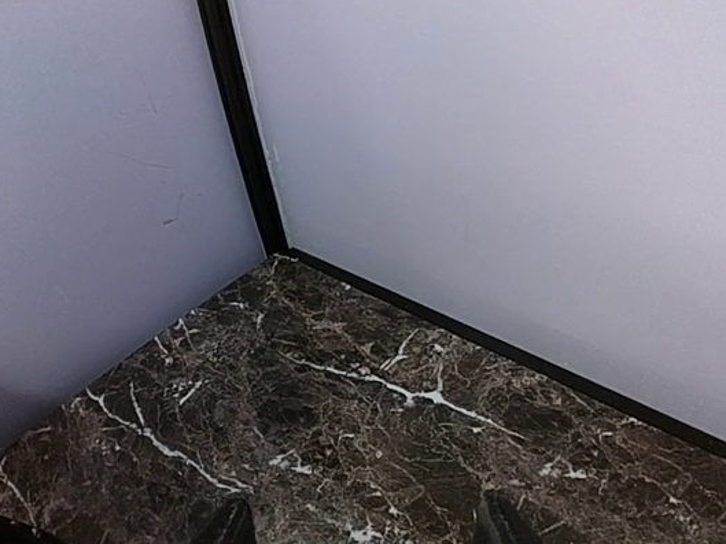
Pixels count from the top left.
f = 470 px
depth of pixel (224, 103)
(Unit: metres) about 0.615 metres
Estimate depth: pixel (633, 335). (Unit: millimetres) about 391 millimetres
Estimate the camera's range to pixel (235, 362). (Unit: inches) about 21.0 inches
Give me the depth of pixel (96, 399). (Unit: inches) about 20.0 inches
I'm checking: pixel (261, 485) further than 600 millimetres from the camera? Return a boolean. false
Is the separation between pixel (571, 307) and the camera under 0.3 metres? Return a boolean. false
